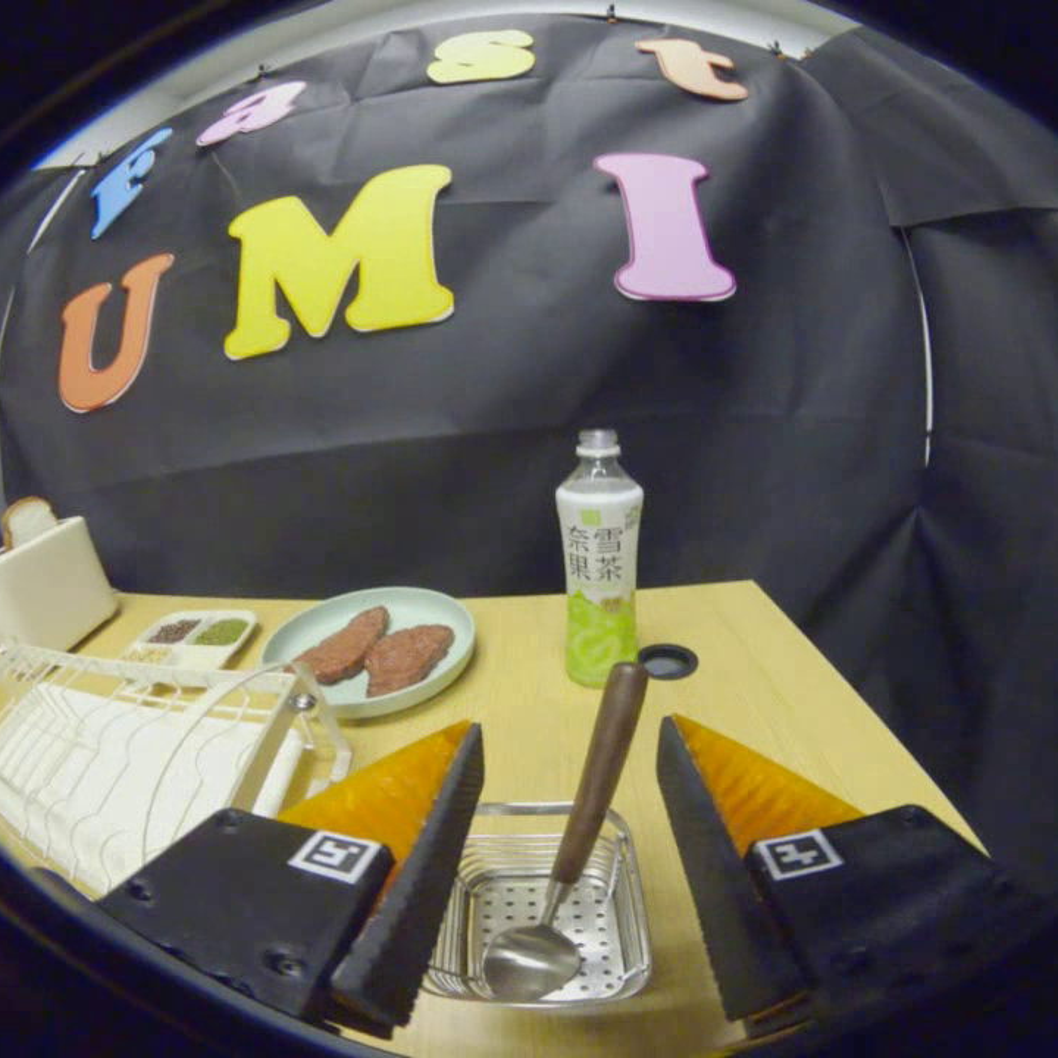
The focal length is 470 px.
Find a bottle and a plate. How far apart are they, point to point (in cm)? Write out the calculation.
Bottle: at (595, 497), depth ≈ 31.4 cm
Plate: at (419, 607), depth ≈ 49.0 cm
Gap across the image ≈ 21.5 cm
Depth gap = 49.0 - 31.4 = 17.6 cm
Distance = sqrt(gap across the image^2 + depth gap^2) = sqrt(21.5^2 + 17.6^2) = 27.8 cm
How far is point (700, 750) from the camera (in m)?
0.121
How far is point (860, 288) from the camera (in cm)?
48.8
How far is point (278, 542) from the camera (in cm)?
57.7
